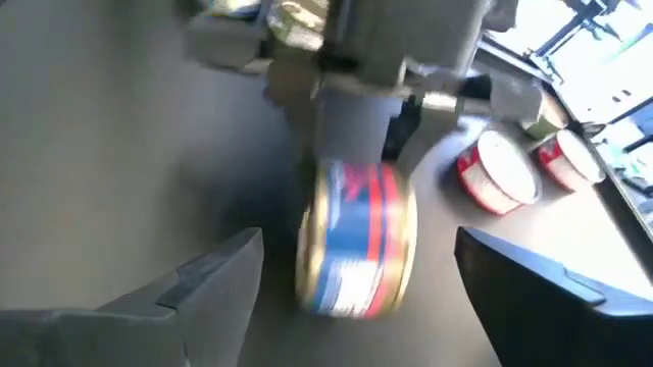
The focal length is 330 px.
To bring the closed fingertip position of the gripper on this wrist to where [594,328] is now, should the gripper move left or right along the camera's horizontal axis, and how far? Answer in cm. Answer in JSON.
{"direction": "right", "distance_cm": 3.5}

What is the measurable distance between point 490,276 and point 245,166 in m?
0.18

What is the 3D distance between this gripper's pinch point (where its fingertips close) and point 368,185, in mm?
56

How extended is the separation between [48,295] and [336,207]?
5.43 inches

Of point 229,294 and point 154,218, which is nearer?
point 229,294

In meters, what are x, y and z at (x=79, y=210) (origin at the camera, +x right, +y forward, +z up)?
(-0.133, 0.173, -0.014)

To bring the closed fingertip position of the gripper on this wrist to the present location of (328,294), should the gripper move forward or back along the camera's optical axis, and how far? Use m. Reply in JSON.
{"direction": "forward", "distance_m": 0.046}

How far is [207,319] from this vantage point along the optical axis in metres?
0.07

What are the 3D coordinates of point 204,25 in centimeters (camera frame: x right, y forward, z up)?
(-5.7, 14.7, 7.1)

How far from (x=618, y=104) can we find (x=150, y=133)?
388.9 centimetres

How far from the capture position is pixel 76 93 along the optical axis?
205mm

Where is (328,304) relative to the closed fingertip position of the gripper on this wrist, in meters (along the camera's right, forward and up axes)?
(-0.012, 0.048, -0.039)

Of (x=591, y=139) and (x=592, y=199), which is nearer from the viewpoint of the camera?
(x=592, y=199)

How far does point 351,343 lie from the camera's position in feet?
0.67

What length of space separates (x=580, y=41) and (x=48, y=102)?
12.146 feet

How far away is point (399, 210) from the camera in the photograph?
0.16m

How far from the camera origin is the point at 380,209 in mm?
155

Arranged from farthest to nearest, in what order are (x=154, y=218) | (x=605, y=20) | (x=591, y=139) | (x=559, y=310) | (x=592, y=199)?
(x=605, y=20), (x=591, y=139), (x=592, y=199), (x=154, y=218), (x=559, y=310)

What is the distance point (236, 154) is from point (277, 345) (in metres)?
0.13

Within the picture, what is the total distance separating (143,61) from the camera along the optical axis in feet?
0.79

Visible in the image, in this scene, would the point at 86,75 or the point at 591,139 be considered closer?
the point at 86,75

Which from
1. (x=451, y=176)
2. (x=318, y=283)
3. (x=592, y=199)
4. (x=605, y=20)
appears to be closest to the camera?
(x=318, y=283)

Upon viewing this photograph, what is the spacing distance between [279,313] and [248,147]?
0.390 ft

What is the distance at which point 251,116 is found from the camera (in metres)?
0.26

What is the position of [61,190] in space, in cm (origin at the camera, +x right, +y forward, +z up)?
(-14.3, 17.4, -0.3)

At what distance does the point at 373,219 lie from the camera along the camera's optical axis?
0.15 m

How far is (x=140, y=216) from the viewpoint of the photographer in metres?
0.18
